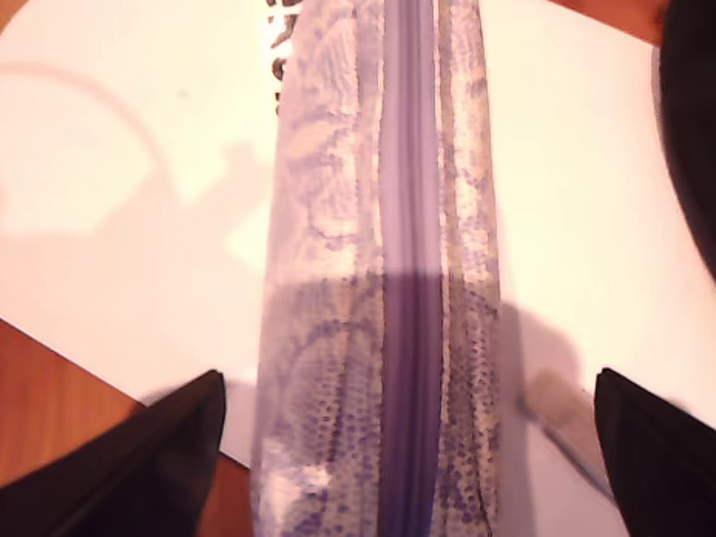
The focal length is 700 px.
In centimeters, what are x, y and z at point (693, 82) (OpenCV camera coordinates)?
(11.8, -6.5, 23.8)

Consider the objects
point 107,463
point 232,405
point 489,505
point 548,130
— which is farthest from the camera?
point 548,130

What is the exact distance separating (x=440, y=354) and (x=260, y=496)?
1.87 inches

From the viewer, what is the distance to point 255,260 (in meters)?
0.244

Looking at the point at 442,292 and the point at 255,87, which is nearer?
the point at 442,292

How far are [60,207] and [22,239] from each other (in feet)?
0.055

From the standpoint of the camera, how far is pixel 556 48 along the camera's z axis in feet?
0.876

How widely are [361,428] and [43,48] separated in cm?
22.6

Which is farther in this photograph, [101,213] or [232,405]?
[101,213]

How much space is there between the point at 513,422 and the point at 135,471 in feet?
0.473

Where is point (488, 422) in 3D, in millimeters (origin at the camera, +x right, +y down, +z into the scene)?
(26, 31, 141)

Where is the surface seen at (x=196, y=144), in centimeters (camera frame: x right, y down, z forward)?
(-6.0, -4.6, 26.2)

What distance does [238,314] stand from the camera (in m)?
0.237

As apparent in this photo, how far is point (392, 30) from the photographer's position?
6.67 inches

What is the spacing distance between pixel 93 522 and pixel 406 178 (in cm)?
9.2

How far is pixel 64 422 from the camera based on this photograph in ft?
0.749

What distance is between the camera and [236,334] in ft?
0.769

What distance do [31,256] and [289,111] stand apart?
116mm

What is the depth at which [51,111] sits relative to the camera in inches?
10.69

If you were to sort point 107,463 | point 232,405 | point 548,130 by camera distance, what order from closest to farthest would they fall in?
point 107,463
point 232,405
point 548,130

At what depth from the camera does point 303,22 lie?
7.83 inches

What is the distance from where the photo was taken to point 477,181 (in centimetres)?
15.9

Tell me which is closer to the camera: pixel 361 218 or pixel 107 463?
pixel 107 463
